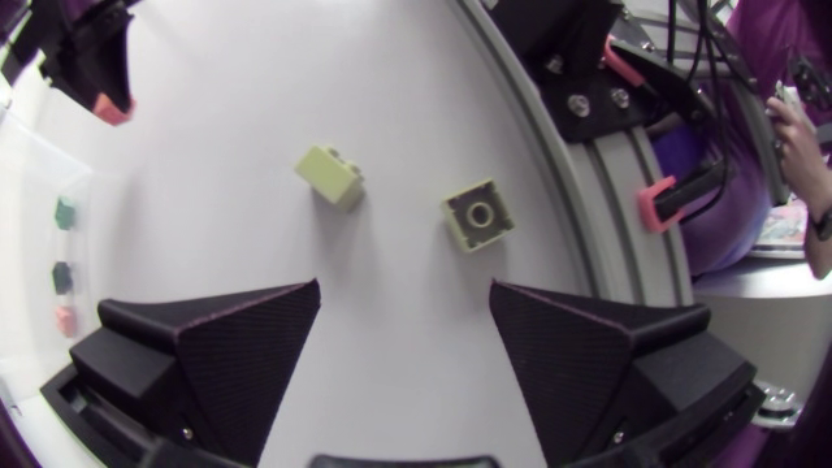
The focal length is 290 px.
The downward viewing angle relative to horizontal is 84°.
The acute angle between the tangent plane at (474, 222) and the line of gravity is 84°.
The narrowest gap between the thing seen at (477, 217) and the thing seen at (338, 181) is 44 mm.
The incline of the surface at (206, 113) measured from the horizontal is 0°.
